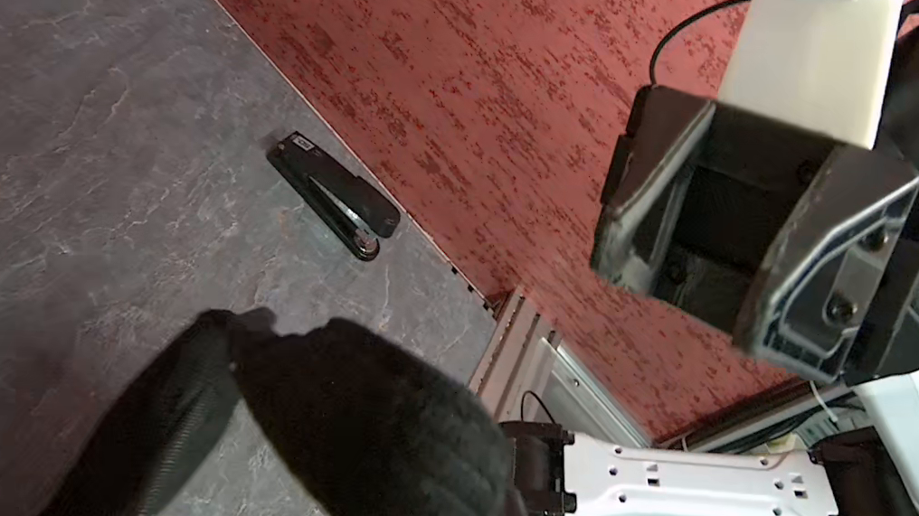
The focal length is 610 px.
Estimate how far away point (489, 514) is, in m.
0.076
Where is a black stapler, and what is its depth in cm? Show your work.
Pixel: (332, 209)
Edges: (283, 138), (383, 238)
Size in the image = √((383 - 283)² + (238 - 138)²) = 141 px
Physical size ≈ 14.3 cm
Depth = focal length × physical size / size in the image = 610 × 14.3 / 141 = 61.9 cm
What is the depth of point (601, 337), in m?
0.789
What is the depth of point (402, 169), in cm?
79.8
